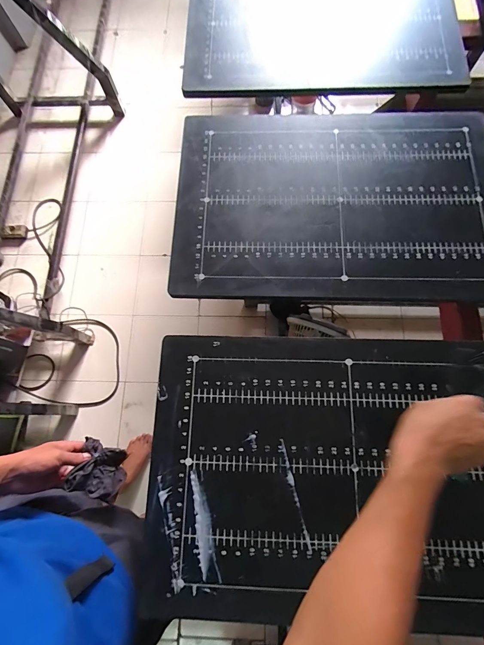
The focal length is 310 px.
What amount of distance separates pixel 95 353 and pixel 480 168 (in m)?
1.528

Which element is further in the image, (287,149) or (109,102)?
(109,102)

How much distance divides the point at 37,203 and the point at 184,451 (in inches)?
75.99

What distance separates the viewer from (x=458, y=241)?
1.835ft

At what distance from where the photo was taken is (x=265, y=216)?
591mm

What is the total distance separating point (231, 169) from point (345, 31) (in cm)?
65.8

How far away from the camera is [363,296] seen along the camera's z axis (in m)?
0.533

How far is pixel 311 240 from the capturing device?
0.571 m

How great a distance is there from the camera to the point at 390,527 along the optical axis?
0.284 m

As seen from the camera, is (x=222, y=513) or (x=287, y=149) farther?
(x=287, y=149)

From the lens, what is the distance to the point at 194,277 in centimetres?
55.9

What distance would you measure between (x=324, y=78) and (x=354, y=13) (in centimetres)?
15.1

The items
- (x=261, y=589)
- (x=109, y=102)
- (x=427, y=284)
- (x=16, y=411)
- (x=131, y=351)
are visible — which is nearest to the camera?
(x=261, y=589)

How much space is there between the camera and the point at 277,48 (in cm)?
86.5

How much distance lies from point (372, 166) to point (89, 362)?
4.599 ft

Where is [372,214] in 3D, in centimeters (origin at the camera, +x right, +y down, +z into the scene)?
(24.3, -19.9, 58.9)

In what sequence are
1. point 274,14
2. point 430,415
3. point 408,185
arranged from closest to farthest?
point 430,415 → point 408,185 → point 274,14

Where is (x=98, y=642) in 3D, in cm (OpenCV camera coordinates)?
(-17.4, 39.0, 36.4)

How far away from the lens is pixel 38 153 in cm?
197.7

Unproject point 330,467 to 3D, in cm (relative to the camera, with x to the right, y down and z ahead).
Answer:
(13.3, 21.9, 45.9)

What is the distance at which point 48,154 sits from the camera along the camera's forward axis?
77.03 inches

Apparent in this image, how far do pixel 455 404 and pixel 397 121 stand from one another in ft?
1.890
